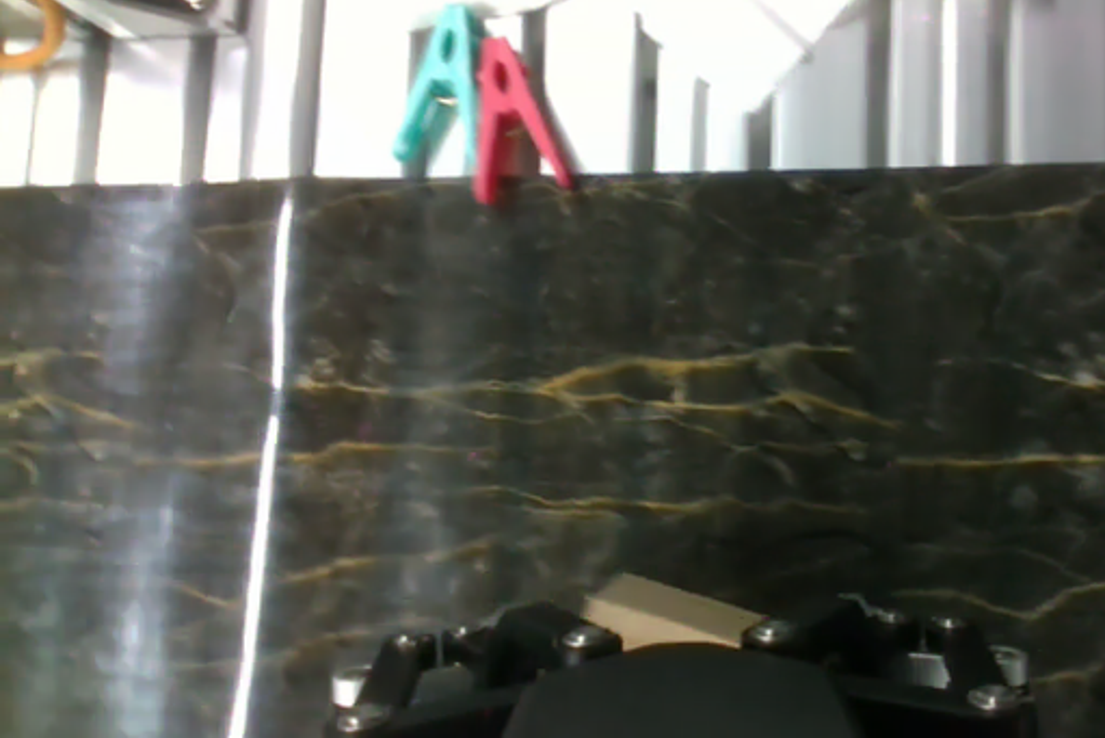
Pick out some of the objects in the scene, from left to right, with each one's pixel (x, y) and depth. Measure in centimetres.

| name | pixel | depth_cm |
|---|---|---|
| teal clothespin | [442, 91] | 33.3 |
| red clothespin | [504, 96] | 32.5 |

